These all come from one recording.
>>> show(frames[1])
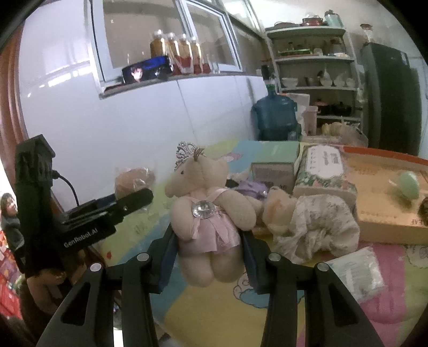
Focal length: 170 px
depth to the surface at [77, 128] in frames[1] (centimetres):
24.3
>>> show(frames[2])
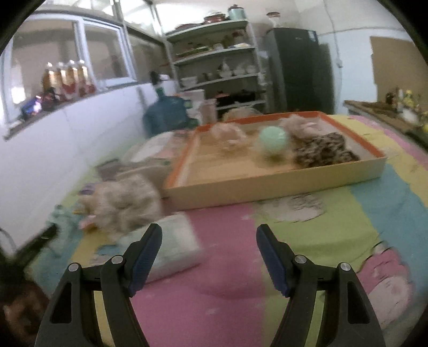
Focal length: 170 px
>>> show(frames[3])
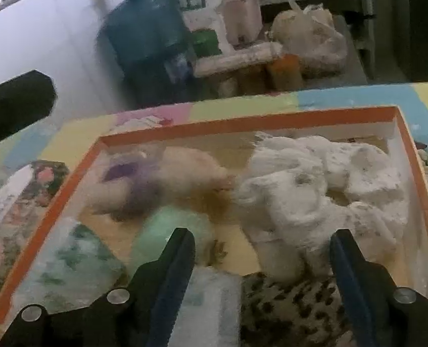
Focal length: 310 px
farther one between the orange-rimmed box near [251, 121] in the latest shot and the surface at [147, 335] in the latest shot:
orange-rimmed box near [251, 121] in the latest shot
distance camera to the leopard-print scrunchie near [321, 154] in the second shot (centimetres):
17.6
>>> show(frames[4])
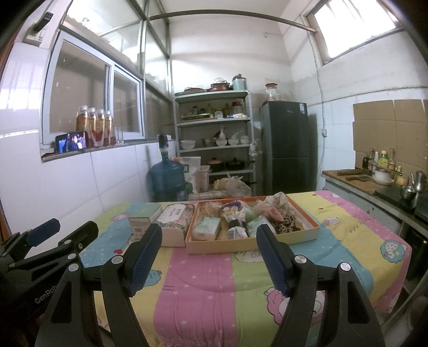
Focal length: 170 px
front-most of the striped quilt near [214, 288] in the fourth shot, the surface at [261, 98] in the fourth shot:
striped quilt near [214, 288] in the fourth shot
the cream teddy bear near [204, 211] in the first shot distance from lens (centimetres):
10.7
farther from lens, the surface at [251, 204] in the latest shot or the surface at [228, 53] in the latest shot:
surface at [228, 53] in the latest shot
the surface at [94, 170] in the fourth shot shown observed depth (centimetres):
57.8
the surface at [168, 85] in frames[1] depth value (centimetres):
42.8
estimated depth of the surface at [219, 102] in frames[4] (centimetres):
227.4
